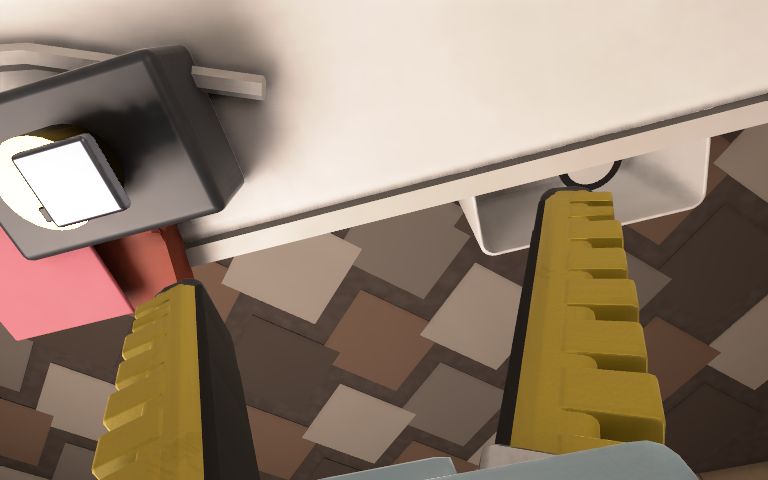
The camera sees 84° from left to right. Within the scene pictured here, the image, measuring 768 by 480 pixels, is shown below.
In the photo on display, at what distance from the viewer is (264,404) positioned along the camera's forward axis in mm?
1466

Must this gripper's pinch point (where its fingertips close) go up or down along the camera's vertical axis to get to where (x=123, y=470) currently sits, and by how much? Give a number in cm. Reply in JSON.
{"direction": "down", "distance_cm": 2.9}

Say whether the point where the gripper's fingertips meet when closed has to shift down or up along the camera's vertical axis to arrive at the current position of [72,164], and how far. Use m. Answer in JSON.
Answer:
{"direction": "up", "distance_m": 0.043}

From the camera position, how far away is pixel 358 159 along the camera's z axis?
0.285 m

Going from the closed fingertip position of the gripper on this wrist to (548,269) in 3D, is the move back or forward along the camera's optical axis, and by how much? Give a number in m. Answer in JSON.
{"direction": "back", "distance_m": 0.047}

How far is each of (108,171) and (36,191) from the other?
3.3 cm

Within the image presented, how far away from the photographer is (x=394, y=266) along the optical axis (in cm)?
122.2

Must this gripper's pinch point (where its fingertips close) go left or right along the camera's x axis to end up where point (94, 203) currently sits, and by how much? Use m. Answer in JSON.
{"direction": "left", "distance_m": 0.127}

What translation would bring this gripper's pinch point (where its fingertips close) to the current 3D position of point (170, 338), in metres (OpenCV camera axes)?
(-0.050, 0.014, -0.032)

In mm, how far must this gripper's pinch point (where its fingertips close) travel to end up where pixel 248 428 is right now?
58

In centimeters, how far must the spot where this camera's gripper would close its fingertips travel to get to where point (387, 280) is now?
110.8

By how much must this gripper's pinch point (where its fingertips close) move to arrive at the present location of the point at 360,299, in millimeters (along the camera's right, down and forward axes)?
(-66, 166, 1131)

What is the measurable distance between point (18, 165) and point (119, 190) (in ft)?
0.131

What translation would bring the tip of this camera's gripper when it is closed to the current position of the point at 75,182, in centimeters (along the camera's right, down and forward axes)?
(-13.2, -3.6, 4.8)

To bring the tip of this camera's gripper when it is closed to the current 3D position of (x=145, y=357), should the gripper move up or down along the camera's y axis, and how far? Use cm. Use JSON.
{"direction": "down", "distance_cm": 1.7}

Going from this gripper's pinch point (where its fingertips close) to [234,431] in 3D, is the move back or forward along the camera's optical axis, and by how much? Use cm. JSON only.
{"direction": "back", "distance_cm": 4.6}

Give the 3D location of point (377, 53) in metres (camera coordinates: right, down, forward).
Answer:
(-0.004, -0.111, 0.255)

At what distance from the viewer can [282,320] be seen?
1306 mm

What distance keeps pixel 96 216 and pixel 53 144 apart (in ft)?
0.112

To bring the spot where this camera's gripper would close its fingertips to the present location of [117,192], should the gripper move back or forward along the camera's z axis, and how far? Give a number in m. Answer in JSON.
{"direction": "forward", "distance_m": 0.052}
